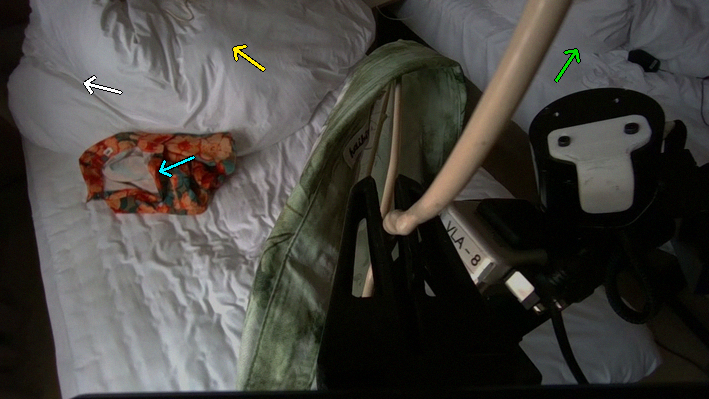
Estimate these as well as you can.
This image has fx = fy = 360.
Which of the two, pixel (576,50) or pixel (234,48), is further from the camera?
pixel (576,50)

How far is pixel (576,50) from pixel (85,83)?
1.606 m

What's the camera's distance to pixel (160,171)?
0.966 m

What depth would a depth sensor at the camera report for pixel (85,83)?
0.986 m

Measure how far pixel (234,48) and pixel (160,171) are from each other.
0.395 m

